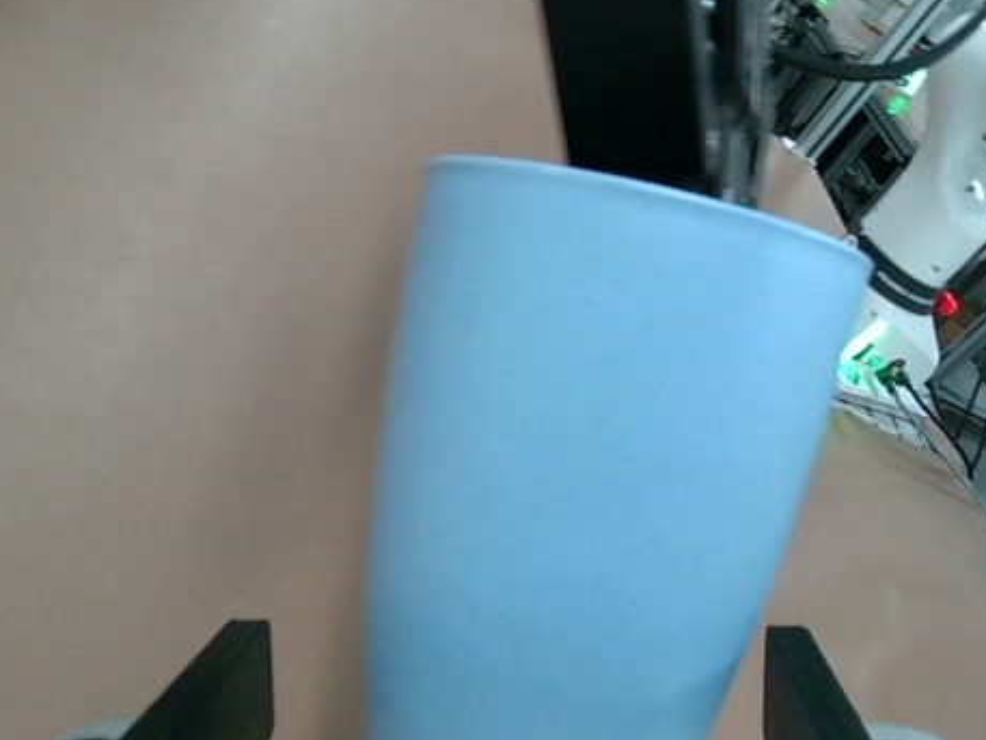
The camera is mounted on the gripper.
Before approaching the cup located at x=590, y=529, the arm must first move 1.3 centimeters to the right and 3.0 centimeters up.
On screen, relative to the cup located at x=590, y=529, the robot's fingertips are lower.
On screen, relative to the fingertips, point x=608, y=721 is lower.
